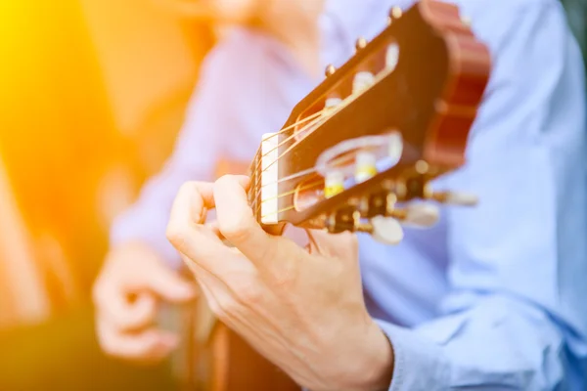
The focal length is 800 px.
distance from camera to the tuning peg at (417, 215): 49.8 centimetres.
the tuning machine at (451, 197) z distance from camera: 49.3 centimetres.
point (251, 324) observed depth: 66.8 centimetres.
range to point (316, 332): 65.1 centimetres.
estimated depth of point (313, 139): 58.7 centimetres.
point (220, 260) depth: 62.2 centimetres.
